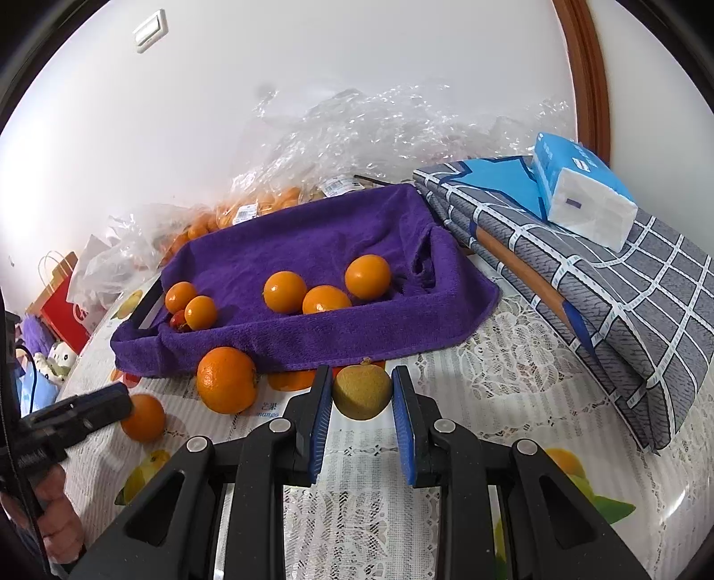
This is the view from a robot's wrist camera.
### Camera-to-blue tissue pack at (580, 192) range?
Roughly 15.8 cm.

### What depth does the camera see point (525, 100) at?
Roughly 32.4 cm.

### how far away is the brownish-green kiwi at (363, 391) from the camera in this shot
Roughly 10.3 cm.

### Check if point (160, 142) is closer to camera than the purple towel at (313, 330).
No.

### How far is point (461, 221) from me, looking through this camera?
Roughly 22.3 cm.

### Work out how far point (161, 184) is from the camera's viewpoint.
Roughly 45.4 cm.

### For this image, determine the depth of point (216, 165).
Roughly 43.5 cm.

